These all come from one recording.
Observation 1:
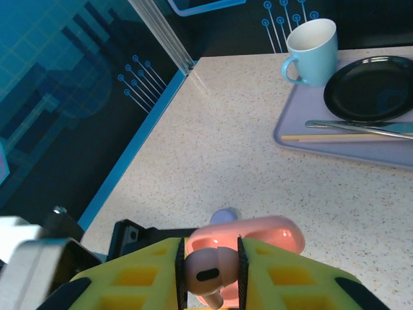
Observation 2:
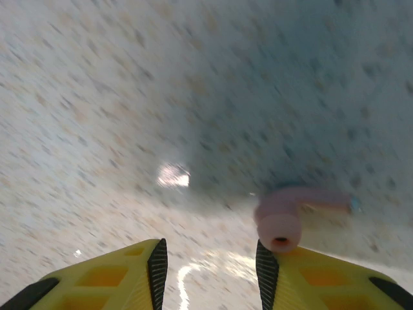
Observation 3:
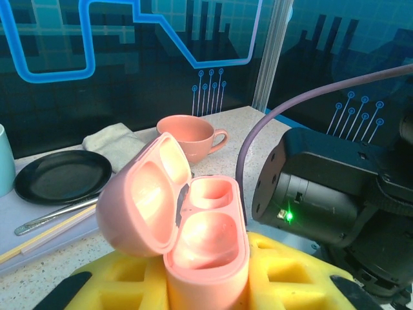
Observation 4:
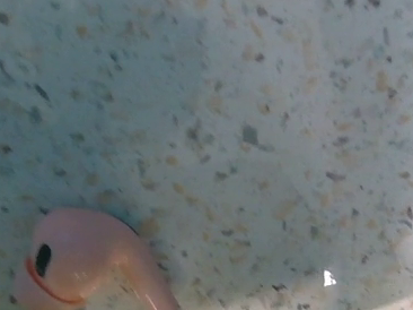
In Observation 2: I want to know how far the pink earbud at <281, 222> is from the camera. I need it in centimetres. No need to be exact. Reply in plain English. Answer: The pink earbud at <281, 222> sits about 8 cm away.
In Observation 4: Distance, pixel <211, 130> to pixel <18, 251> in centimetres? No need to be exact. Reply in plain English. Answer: Approximately 4 cm.
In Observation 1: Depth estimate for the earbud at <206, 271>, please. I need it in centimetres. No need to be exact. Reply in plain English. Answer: I'd estimate 8 cm.
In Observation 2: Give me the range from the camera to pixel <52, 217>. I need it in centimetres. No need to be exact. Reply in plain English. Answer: 14 cm from the camera.
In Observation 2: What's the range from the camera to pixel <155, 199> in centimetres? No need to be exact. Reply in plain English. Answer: I'd say 11 cm.
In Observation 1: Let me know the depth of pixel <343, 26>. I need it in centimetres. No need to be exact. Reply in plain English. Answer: It's about 50 cm away.
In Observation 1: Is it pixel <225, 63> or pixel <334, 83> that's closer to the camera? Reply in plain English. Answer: Pretty sure it's pixel <334, 83>.
